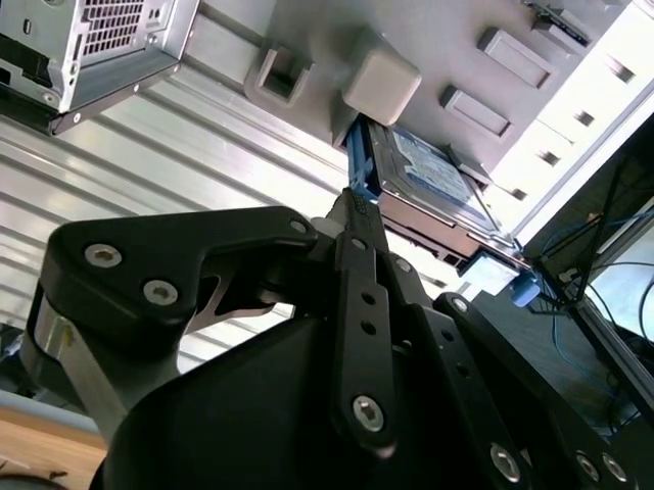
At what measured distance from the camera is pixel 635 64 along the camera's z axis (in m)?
0.309

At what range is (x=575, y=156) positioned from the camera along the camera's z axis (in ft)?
1.145

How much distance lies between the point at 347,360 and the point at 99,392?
1.70 inches

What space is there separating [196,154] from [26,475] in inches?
36.82

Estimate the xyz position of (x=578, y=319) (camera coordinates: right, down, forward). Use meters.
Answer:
(0.660, 0.199, 1.044)

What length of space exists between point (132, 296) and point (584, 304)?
125.2 cm

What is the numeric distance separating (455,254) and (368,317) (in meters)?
0.149

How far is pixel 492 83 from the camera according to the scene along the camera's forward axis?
1.016ft

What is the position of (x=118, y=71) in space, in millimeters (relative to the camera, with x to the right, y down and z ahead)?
(-118, -97, 228)

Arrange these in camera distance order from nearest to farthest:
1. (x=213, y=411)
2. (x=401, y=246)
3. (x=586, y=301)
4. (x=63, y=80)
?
(x=213, y=411) → (x=63, y=80) → (x=401, y=246) → (x=586, y=301)

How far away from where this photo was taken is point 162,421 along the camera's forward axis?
56 mm

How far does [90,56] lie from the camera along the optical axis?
0.672 feet

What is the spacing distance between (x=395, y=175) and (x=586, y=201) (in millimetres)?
1281

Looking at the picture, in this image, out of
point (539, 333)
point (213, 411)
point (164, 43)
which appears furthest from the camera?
point (539, 333)

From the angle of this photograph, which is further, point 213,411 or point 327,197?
point 327,197

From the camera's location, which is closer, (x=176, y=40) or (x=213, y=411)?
(x=213, y=411)

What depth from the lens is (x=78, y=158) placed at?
1.177ft

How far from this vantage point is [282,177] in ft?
1.198

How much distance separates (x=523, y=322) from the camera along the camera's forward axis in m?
1.529

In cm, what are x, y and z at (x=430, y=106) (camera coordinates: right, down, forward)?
(8.3, -10.8, 32.1)

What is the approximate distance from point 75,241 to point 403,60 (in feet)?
0.511

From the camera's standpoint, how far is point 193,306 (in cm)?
7.5

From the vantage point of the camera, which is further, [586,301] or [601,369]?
[601,369]
